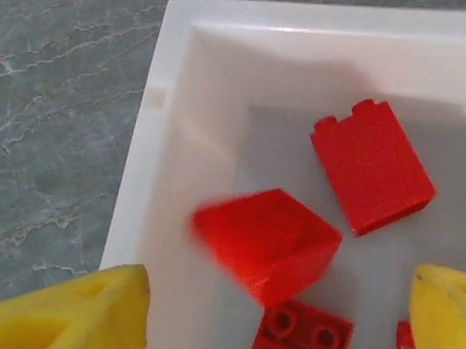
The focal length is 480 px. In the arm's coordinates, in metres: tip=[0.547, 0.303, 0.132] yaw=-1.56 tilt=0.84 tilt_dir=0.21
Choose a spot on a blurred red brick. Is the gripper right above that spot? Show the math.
Blurred red brick: at (266, 244)
Spot straight below the gripper: (335, 289)
Offset right in the image ≈ -0.014 m
Offset up in the image ≈ 0.012 m
Image right, in the arm's axes = (cos(yaw), sin(yaw)) = (cos(-1.56), sin(-1.56)) = (0.011, -1.000)
Image up, in the arm's axes = (-sin(yaw), cos(yaw)) = (1.000, 0.011)
Move = offset right × image right + offset up × image up = -0.014 × (0.011, -1.000) + 0.012 × (1.000, 0.011) = (0.012, 0.014) m
Target = tip + move = (0.547, 0.303) + (0.012, 0.014) = (0.559, 0.317) m
Distance to move = √(0.012² + 0.014²) = 0.018 m
Lined up (within 0.02 m)? 0.018 < 0.02, so yes
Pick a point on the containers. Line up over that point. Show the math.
Containers: at (158, 126)
Spot straight below the gripper: (335, 289)
Offset right in the image ≈ -0.043 m
Offset up in the image ≈ 0.044 m
Image right, in the arm's axes = (cos(yaw), sin(yaw)) = (cos(-1.56), sin(-1.56)) = (0.011, -1.000)
Image up, in the arm's axes = (-sin(yaw), cos(yaw)) = (1.000, 0.011)
Move = offset right × image right + offset up × image up = -0.043 × (0.011, -1.000) + 0.044 × (1.000, 0.011) = (0.044, 0.043) m
Target = tip + move = (0.547, 0.303) + (0.044, 0.043) = (0.591, 0.346) m
Distance to move = √(0.044² + 0.043²) = 0.062 m
Lined up to begin with (within 0.02 m)? 0.062 ≥ 0.02, so no
